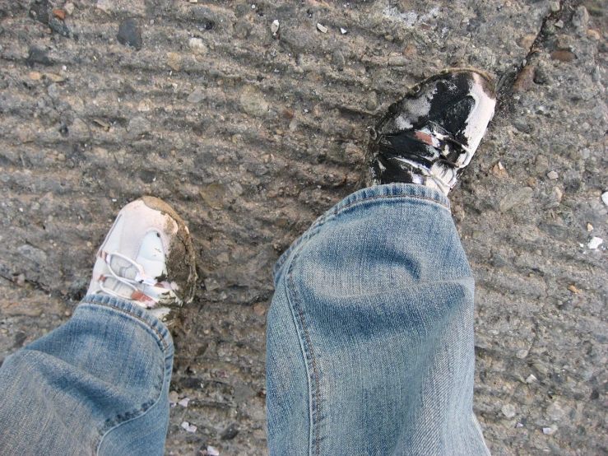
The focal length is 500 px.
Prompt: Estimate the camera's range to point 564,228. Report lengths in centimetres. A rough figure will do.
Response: Roughly 55 centimetres from the viewpoint.

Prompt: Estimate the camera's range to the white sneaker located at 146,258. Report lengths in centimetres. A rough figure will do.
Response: Roughly 54 centimetres from the viewpoint.

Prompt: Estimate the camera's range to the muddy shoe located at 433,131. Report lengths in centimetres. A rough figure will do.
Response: Roughly 53 centimetres from the viewpoint.

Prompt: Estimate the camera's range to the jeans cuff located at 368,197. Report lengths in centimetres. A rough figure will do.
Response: Roughly 47 centimetres from the viewpoint.

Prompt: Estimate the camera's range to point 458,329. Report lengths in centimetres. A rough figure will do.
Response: Roughly 42 centimetres from the viewpoint.

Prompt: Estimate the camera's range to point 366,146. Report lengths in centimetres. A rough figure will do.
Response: Roughly 54 centimetres from the viewpoint.

